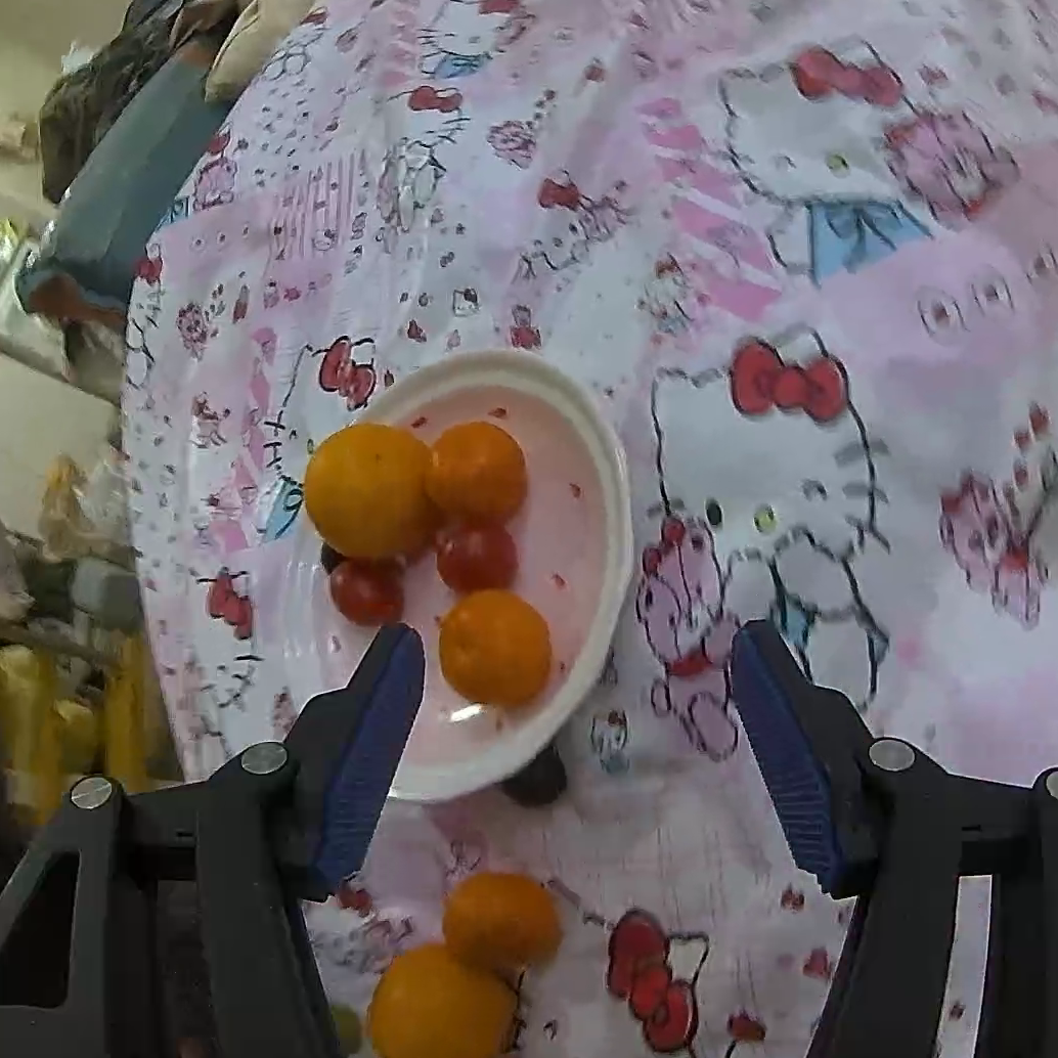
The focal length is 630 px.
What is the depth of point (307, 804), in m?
0.069
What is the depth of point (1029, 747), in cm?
13.2
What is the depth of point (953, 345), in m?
0.180
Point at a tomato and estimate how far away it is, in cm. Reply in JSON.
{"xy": [479, 553], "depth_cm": 24.9}
